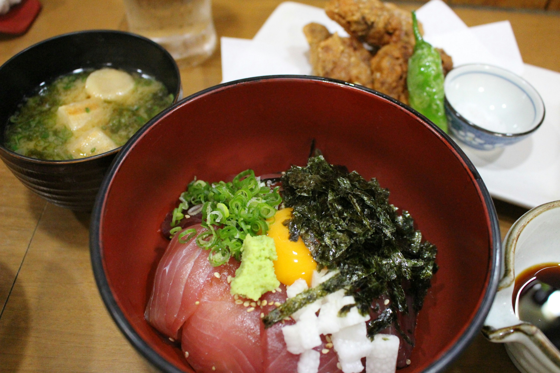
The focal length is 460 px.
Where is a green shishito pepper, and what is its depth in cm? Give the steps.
Position in the image: (427, 80)
Endpoints: (413, 12), (443, 130)
Size in the image = √((443 − 413)² + (130 − 12)²) = 122 px
True size ≈ 8.2 cm
Distance from the camera = focal length × true size ÷ size in the image = 460 × 8.2 ÷ 122 = 30.9 cm
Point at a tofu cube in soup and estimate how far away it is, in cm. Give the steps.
Position in the image: (84, 114)
Endpoints: (57, 117), (110, 111)
Size in the image = √((110 − 57)² + (117 − 111)²) = 53 px
True size ≈ 2.9 cm
Distance from the camera = focal length × true size ÷ size in the image = 460 × 2.9 ÷ 53 = 25.2 cm
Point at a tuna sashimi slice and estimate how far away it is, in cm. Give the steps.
Position in the image: (177, 284)
Endpoints: (161, 331), (198, 224)
Size in the image = √((198 − 161)² + (331 − 224)²) = 113 px
True size ≈ 4.7 cm
Distance from the camera = focal length × true size ÷ size in the image = 460 × 4.7 ÷ 113 = 19.1 cm
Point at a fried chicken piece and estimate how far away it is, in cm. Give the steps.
Position in the image: (397, 69)
Endpoints: (373, 76), (448, 55)
Size in the image = √((448 − 373)² + (76 − 55)²) = 78 px
True size ≈ 5.6 cm
Distance from the camera = focal length × true size ÷ size in the image = 460 × 5.6 ÷ 78 = 33.0 cm
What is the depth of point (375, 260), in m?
0.191
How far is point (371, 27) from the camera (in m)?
0.333
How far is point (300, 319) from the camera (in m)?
0.177
